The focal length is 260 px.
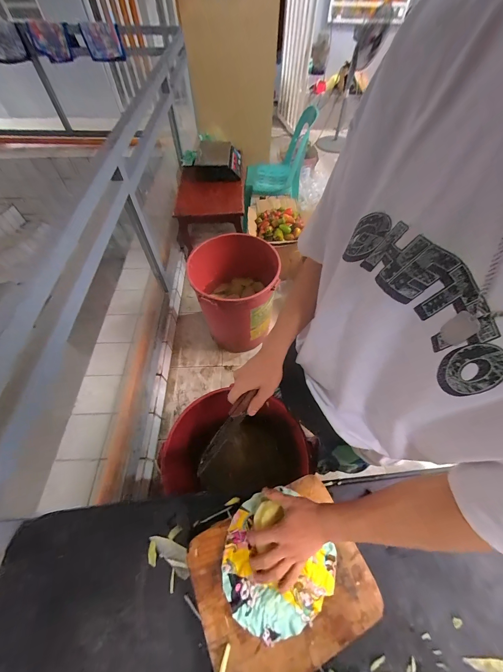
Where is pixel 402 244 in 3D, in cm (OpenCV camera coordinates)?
(13.4, -8.2, 22.7)

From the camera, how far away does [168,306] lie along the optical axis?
162.2 centimetres

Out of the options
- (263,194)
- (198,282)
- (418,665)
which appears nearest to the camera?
(418,665)

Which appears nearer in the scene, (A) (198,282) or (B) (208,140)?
(A) (198,282)

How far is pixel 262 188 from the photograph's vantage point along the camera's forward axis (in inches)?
73.09

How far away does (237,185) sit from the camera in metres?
1.75

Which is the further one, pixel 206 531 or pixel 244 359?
pixel 244 359

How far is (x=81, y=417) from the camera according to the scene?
1.24 m

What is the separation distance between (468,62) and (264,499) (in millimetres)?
621

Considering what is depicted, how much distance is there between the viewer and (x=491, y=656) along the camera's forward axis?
416mm

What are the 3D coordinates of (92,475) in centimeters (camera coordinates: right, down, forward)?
(-70.3, 61.7, 112.8)

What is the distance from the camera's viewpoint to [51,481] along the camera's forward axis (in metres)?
1.06

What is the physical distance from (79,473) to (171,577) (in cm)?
89.3

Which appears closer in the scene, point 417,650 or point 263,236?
point 417,650

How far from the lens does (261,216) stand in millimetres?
1683

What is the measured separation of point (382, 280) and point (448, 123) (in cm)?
12.1

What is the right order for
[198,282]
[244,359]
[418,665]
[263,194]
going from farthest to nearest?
[263,194]
[244,359]
[198,282]
[418,665]

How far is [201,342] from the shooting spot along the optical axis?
165.6cm

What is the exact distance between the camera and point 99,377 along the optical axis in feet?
4.41

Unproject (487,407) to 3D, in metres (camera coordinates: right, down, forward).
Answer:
(0.207, 0.063, 0.224)

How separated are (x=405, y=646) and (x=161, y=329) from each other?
152.5 centimetres

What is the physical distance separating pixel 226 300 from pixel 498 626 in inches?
41.22

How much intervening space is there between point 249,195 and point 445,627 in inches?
80.08
